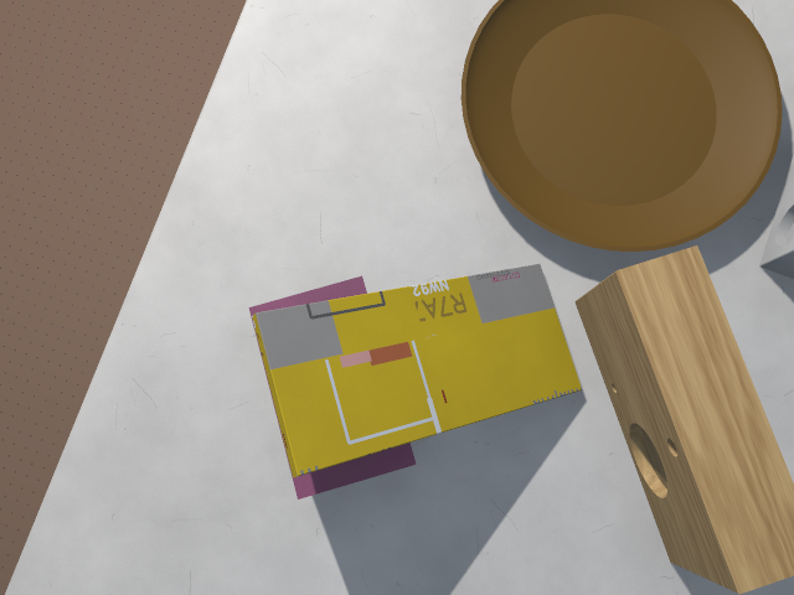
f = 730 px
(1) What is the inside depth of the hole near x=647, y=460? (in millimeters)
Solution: 8 mm
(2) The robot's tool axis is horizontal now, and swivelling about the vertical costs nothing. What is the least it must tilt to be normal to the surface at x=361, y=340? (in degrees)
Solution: 62°
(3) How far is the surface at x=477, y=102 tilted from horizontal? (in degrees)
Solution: 29°
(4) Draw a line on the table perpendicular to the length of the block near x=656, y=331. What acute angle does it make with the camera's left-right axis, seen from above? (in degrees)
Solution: 18°
